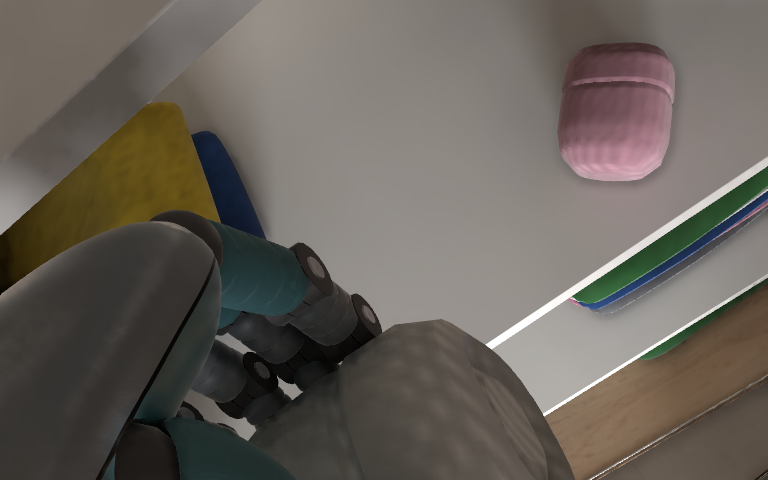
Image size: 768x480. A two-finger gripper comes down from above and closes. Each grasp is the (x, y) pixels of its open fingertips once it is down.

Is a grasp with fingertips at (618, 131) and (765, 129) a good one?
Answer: No

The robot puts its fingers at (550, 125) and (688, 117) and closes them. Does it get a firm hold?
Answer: Yes

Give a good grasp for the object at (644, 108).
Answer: [[551, 120], [690, 116]]

